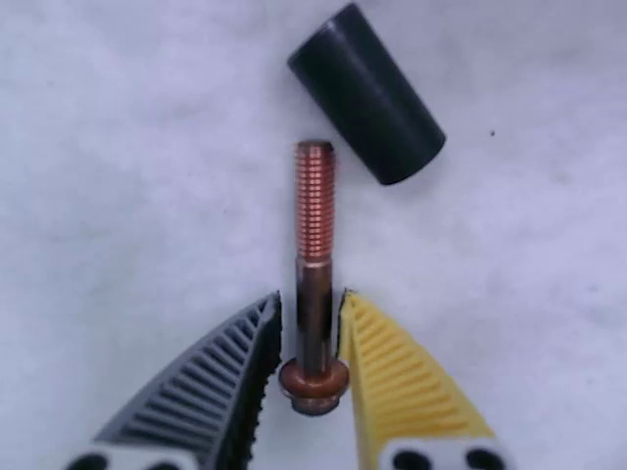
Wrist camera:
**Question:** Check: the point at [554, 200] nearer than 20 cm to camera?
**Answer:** yes

